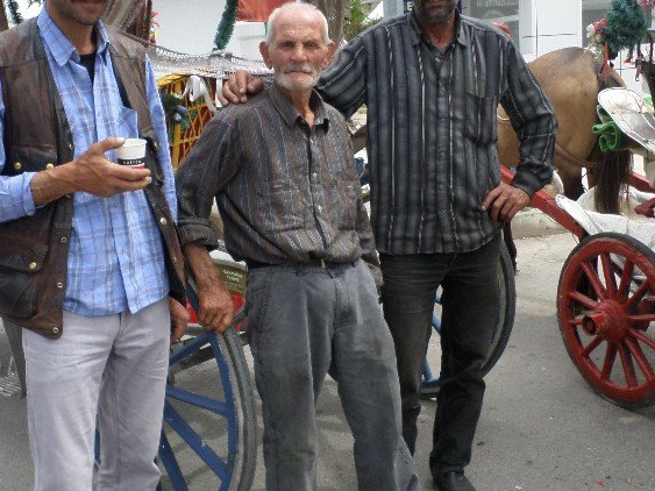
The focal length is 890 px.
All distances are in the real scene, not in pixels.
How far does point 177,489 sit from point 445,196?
142 centimetres

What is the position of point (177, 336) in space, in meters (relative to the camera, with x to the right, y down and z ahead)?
(-0.44, 0.27, 2.60)

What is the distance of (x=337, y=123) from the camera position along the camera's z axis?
9.53 ft

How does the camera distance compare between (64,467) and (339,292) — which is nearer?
(64,467)

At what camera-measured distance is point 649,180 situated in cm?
544

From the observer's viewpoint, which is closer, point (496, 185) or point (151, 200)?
point (151, 200)

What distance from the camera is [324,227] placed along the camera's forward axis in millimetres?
2740

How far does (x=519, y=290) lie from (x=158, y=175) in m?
4.38

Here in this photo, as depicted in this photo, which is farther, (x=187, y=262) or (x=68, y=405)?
(x=187, y=262)

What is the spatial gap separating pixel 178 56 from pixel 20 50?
281 cm

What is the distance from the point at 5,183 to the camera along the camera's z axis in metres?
2.09

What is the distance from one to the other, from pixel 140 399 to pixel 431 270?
115 centimetres

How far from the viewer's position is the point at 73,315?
7.33 feet

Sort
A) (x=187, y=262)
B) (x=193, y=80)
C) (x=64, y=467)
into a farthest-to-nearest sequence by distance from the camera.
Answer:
(x=193, y=80)
(x=187, y=262)
(x=64, y=467)

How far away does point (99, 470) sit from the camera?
2607mm

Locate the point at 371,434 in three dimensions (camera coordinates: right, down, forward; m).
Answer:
(0.15, 0.63, 2.94)

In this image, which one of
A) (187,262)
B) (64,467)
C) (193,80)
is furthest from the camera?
(193,80)

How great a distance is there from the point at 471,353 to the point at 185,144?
2137 mm

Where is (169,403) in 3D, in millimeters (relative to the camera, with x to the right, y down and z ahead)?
(-590, 587, 3283)

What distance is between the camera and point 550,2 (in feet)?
55.3

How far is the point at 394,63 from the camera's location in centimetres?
304

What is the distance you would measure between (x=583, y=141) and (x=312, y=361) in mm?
3916

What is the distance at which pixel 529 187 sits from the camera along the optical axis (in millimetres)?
3167
